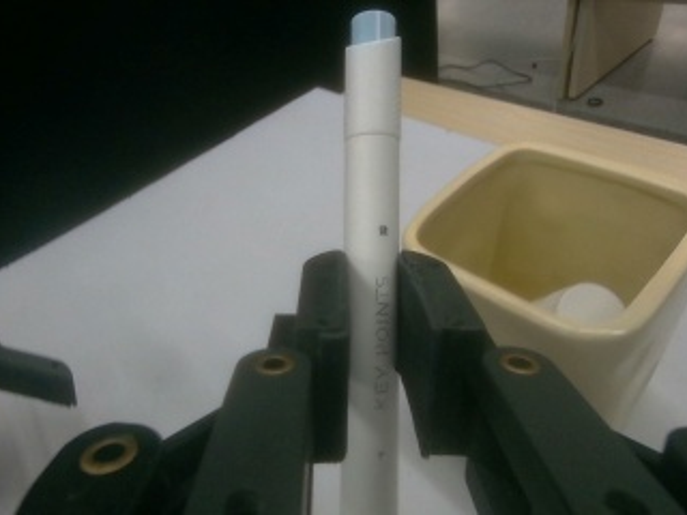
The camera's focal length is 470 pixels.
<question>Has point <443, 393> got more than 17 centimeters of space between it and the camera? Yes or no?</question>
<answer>No.</answer>
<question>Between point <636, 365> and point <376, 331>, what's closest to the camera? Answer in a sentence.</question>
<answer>It looks like point <376, 331> is nearer.</answer>
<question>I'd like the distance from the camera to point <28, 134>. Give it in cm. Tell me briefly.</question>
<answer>Estimated at 63.7 centimeters.</answer>
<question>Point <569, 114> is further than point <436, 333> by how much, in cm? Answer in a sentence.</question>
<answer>Depth difference is 149.8 centimeters.</answer>
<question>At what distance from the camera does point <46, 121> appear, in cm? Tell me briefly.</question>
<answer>Close to 64.8 centimeters.</answer>
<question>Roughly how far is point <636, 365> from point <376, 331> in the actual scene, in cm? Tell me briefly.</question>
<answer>10.7 centimeters</answer>
